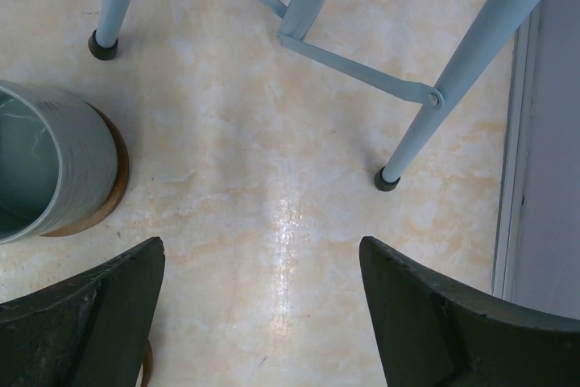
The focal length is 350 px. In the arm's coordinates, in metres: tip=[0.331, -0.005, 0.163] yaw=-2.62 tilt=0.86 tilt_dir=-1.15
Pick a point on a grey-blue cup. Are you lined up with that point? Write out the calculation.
Grey-blue cup: pixel (22, 151)
Going straight down, the gripper lands at: (242, 216)
Error right in the image ≈ -0.165 m
Error up in the image ≈ 0.051 m
Image right, in the arm's axes = (cos(yaw), sin(yaw)) = (cos(-2.62), sin(-2.62)) = (-0.867, -0.498)
Image up, in the arm's axes = (-sin(yaw), cos(yaw)) = (0.498, -0.867)
Move = error right · image right + error up · image up = -0.165 · (-0.867, -0.498) + 0.051 · (0.498, -0.867) = (0.168, 0.038) m
Target = tip + move = (0.331, -0.005) + (0.168, 0.038) = (0.499, 0.033) m
Distance to move = √(0.168² + 0.038²) = 0.172 m
Lined up (within 0.02 m)? 0.172 ≥ 0.02, so no
